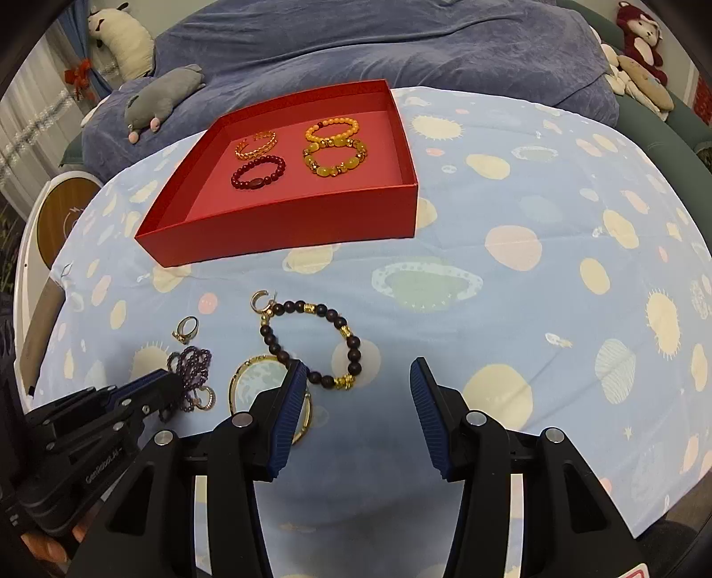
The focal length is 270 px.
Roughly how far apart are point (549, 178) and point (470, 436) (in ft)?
0.908

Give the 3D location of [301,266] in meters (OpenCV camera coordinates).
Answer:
(-0.041, -0.024, 0.200)

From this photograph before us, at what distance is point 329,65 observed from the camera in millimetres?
625

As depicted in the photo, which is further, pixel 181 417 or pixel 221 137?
pixel 221 137

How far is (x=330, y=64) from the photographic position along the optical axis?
0.626m

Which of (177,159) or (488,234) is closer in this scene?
(488,234)

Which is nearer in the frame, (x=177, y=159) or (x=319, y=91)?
(x=319, y=91)

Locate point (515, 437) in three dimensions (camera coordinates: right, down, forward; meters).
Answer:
(0.052, 0.045, 0.071)

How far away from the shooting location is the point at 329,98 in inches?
11.48

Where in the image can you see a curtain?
(26, 116)

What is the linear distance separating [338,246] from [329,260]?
0.045 ft

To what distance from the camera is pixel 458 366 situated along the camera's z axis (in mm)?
151

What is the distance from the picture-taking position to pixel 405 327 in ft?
0.548

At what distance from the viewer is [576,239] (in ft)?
0.582

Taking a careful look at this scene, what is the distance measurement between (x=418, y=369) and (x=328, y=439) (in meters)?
0.072

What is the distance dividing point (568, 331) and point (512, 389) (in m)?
0.061

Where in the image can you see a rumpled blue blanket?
[378, 48]

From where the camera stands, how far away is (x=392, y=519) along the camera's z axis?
4.47 inches

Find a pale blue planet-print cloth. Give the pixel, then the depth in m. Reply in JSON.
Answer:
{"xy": [534, 187], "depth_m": 0.211}

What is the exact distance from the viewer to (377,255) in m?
0.195
